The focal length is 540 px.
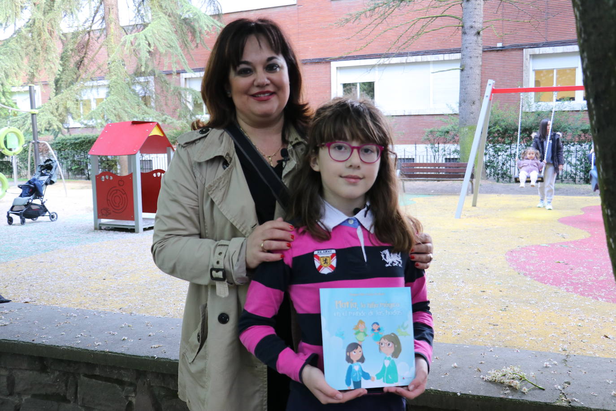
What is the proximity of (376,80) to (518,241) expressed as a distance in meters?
15.6

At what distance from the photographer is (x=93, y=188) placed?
9062 millimetres

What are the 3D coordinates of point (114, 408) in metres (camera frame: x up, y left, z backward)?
(-0.96, 0.92, -2.54)

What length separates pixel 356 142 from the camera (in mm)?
1617

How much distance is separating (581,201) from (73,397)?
39.3 feet

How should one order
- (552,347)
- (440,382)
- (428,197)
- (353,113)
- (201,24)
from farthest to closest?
(201,24) > (428,197) > (552,347) > (440,382) > (353,113)

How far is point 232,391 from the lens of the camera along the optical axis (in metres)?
1.69

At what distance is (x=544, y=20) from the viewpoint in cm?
1930

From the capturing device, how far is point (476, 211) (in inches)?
412

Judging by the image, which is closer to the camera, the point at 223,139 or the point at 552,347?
the point at 223,139

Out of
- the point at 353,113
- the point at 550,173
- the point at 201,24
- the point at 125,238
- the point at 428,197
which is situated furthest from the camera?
the point at 201,24

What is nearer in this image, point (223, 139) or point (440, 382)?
point (223, 139)

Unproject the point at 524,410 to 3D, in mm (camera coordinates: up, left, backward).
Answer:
(-758, -801, -1978)

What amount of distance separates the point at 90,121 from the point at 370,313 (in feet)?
58.6

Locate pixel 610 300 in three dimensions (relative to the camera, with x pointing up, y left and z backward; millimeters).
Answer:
(-808, -2567, -4539)

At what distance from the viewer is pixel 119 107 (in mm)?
17031

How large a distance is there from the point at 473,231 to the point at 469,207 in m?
3.18

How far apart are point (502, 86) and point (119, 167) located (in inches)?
562

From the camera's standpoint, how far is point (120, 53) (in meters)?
17.1

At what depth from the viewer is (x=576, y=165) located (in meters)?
16.5

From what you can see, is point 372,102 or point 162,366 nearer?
point 372,102

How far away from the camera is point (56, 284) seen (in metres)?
5.54

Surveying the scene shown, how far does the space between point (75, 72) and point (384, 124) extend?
798 inches
